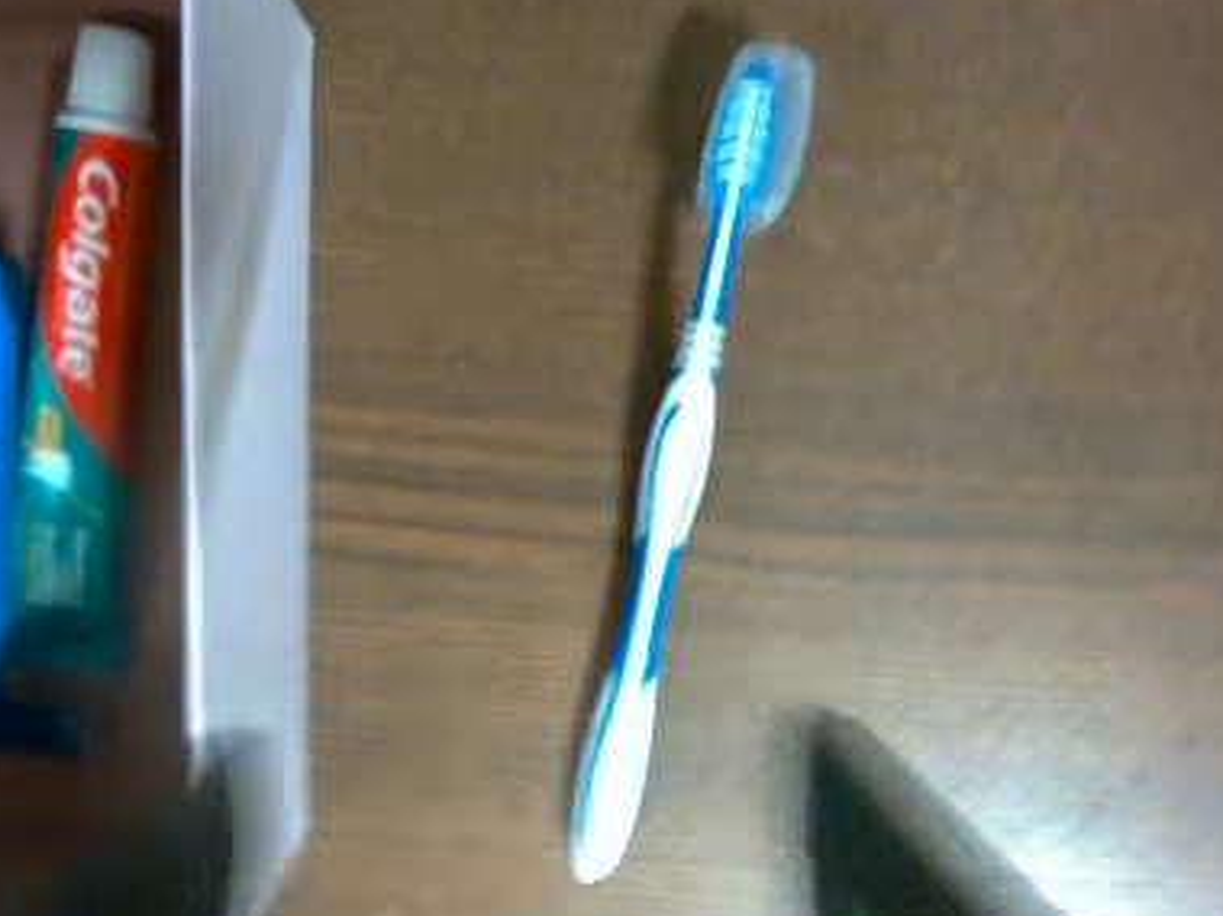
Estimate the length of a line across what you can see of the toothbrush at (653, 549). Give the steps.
Actual size: about 19.9 cm
Edge pixels: (572, 876), (780, 44)
Apparent size = sqrt((780 - 572)^2 + (876 - 44)^2) = 858 px
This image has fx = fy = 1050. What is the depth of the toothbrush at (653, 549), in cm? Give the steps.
Distance from the camera = focal length * actual size / apparent size = 1050 * 19.9 / 858 = 24.4 cm
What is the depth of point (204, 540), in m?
0.162
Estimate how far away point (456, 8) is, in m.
0.244
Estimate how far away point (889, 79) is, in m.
0.241
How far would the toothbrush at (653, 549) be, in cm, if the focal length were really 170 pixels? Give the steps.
Distance from the camera = focal length * actual size / apparent size = 170 * 19.9 / 858 = 3.9 cm
